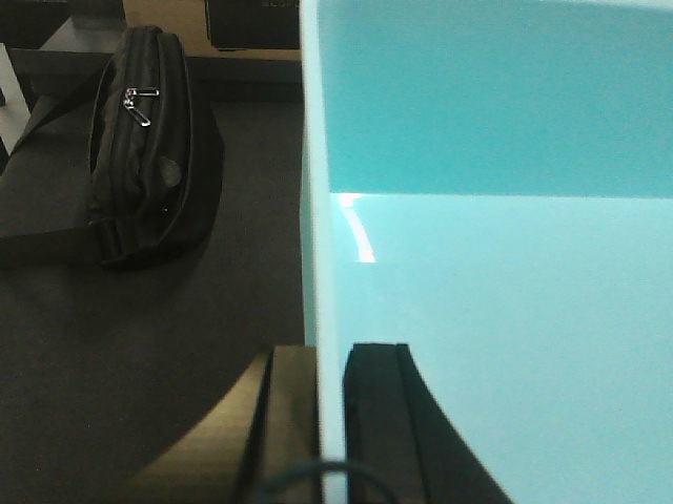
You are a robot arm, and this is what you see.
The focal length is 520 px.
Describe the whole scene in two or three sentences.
A smooth turquoise container fills the right side of the view, and its near edge runs down the middle of the picture. On the left, a dark bag with a strap and metal zip pulls lies on a dark grey surface, with part of a brown box behind it. The blurry gripper at the bottom has a tan part on the left and a black part on the right.

Work out how far the black bag located at x=142, y=147 is from the camera's viewpoint.
55.4 cm

I want to know how far the bin located at x=505, y=263 is from the camera.
23.0 cm

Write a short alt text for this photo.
A gripper reaches over the edge of a turquoise container, with a dark zippered bag lying nearby on a dark surface.

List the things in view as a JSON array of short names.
["turquoise container", "dark zippered bag with strap", "brown box", "dark grey surface", "gripper"]

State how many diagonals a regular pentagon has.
A regular pentagon has five diagonals.

